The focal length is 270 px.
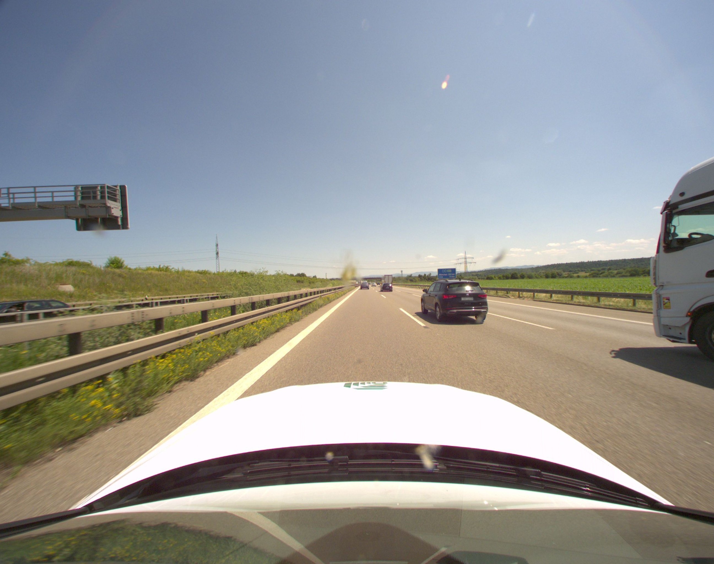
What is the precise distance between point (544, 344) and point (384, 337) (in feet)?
12.5

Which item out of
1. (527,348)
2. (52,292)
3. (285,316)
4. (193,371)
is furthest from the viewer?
(52,292)

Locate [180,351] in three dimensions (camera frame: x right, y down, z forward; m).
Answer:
(-2.94, 1.14, 4.32)

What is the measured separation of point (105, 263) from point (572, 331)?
57.5 metres

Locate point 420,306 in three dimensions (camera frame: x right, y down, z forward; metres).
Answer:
(3.53, 1.57, 16.17)

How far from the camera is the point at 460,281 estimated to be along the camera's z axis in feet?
28.3

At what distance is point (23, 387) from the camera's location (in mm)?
2525

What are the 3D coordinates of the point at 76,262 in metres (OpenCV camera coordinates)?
(-35.58, -2.24, 33.30)

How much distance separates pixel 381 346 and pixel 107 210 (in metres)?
20.4

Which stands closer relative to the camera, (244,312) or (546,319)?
(244,312)

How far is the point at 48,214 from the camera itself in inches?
660

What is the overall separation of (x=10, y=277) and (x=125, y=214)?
1774 centimetres

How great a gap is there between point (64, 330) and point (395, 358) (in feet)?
15.5

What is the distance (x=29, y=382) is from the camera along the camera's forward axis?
2597mm

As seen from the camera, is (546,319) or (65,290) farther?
(65,290)

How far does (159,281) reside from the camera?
40.2m

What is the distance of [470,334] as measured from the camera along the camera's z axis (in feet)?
25.3

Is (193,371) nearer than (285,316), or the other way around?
(193,371)

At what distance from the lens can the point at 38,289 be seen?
2439 centimetres

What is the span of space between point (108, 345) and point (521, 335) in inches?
342

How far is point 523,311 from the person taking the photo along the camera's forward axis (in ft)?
42.4

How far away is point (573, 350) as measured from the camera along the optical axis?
574 centimetres

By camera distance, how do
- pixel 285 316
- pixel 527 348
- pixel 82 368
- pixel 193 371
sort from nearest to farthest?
1. pixel 82 368
2. pixel 193 371
3. pixel 527 348
4. pixel 285 316
